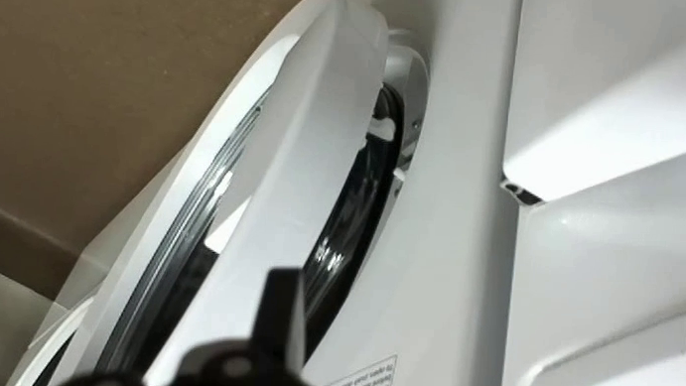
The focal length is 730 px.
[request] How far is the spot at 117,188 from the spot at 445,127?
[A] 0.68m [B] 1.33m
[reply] [B]
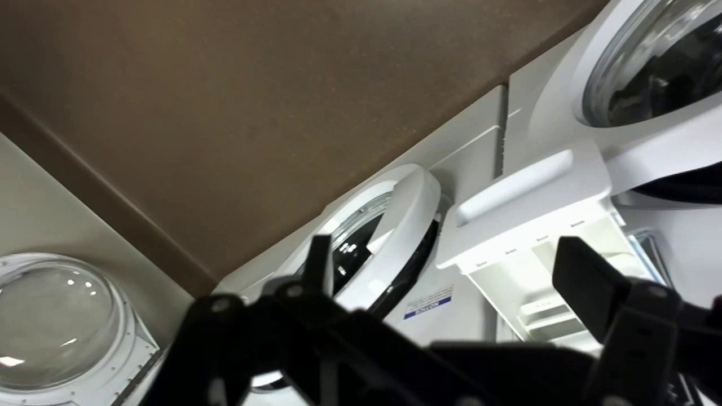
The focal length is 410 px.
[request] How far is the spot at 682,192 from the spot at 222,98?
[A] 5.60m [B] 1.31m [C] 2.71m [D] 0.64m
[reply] [B]
